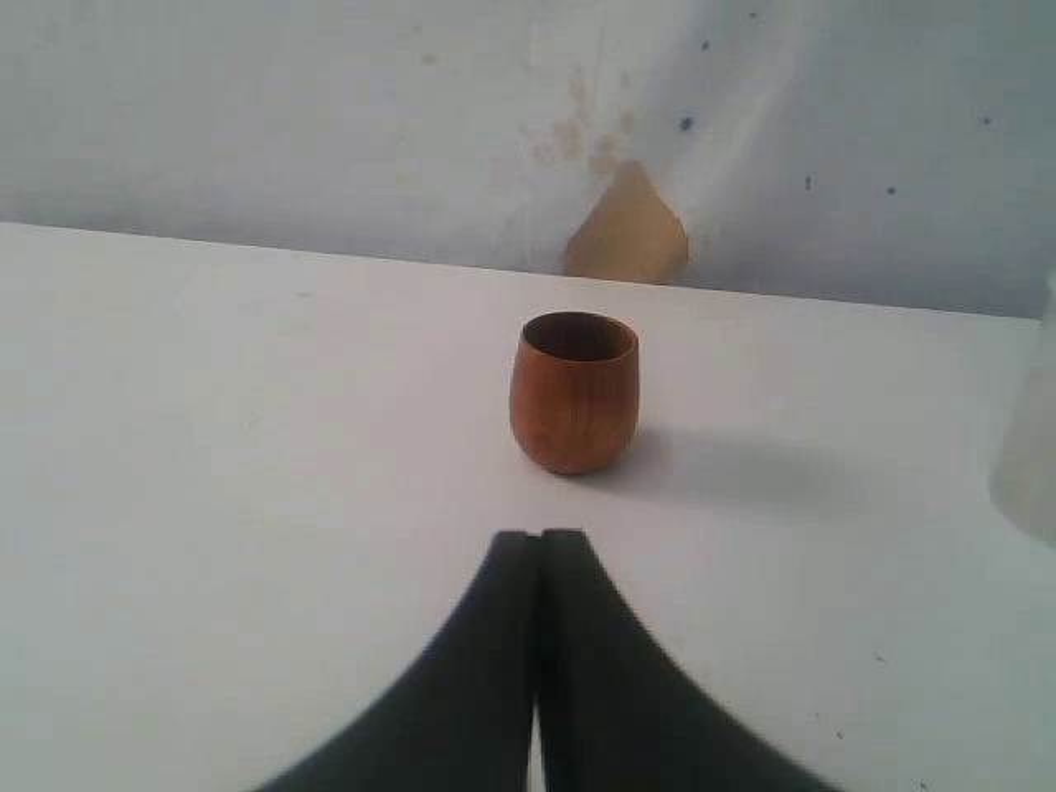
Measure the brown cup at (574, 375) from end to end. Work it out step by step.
Physical span ≈ 9.3 cm
Opposite edges: (574, 312), (574, 472)
Span in the image = 472 - 312 = 160 px
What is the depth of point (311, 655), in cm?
33.6
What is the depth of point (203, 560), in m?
0.383
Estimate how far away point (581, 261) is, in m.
0.757
